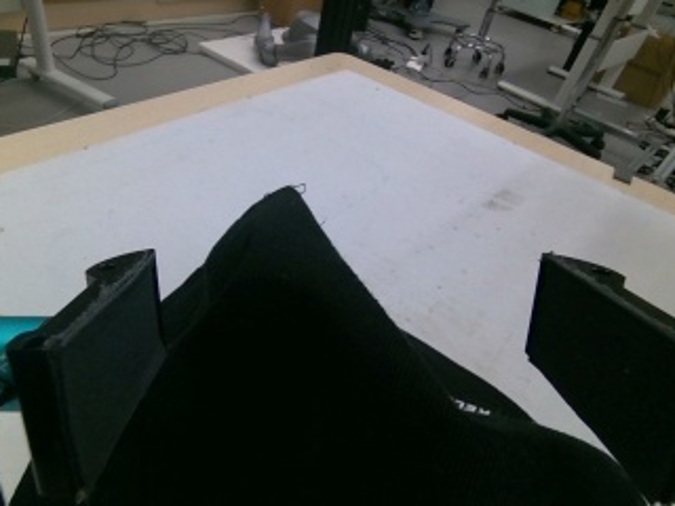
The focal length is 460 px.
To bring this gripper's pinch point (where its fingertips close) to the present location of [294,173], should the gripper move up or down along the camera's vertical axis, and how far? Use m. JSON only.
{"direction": "up", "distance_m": 0.080}

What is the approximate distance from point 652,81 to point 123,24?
124.49 inches

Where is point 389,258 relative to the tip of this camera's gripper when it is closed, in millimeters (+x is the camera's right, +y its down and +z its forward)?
(38, -3, 240)

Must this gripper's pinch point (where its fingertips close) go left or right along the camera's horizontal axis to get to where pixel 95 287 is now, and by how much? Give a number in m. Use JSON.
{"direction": "left", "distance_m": 0.044}

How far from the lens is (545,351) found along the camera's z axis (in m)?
0.102

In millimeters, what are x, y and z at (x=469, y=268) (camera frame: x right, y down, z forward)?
(101, 12, 365)

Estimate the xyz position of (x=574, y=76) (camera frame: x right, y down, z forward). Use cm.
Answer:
(114.9, -85.8, 231.9)

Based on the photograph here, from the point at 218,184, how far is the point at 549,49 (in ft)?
13.215

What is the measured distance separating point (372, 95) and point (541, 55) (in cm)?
346.5

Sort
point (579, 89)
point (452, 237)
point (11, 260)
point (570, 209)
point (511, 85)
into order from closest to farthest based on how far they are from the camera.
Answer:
1. point (11, 260)
2. point (452, 237)
3. point (570, 209)
4. point (579, 89)
5. point (511, 85)

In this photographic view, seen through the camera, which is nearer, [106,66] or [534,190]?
[534,190]

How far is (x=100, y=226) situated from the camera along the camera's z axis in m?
0.315

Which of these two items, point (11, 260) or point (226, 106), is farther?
point (226, 106)

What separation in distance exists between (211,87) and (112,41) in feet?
7.025

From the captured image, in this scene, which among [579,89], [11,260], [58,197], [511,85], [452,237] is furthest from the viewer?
[511,85]

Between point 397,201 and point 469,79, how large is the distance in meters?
2.689

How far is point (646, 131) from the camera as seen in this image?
103.19 inches

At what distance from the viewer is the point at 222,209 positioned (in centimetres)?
35.8

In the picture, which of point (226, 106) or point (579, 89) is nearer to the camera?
point (226, 106)

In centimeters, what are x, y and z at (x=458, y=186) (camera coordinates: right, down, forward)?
(11.8, -6.5, 46.2)

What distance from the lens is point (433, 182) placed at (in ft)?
1.505

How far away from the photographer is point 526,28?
4.162m

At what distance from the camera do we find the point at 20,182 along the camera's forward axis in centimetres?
33.3

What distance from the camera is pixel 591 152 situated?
2121 mm

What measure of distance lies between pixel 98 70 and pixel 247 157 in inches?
77.28

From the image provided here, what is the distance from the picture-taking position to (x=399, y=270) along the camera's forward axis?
34.5cm

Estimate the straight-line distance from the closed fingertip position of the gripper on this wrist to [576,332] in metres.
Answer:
0.051
